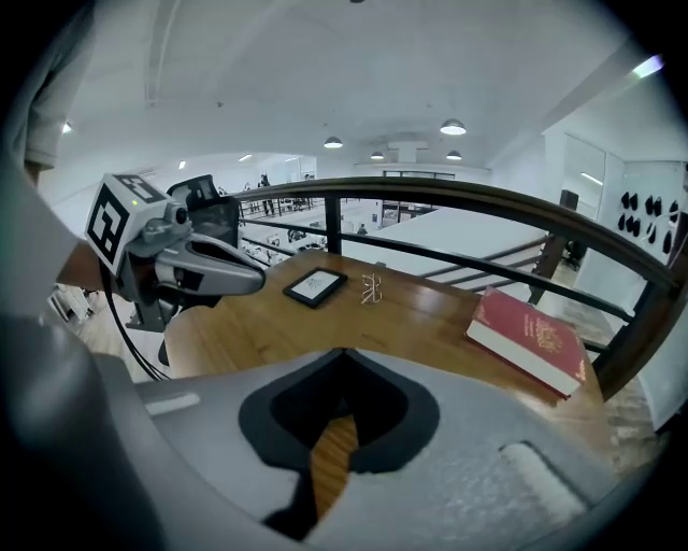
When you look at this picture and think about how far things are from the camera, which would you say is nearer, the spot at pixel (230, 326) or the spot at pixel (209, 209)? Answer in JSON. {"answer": "spot at pixel (230, 326)"}
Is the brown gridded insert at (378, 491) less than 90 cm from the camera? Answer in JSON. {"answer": null}
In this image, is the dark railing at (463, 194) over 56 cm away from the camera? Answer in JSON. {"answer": false}
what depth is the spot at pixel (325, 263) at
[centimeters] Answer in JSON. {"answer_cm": 56.5}
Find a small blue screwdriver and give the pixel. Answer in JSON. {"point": null}
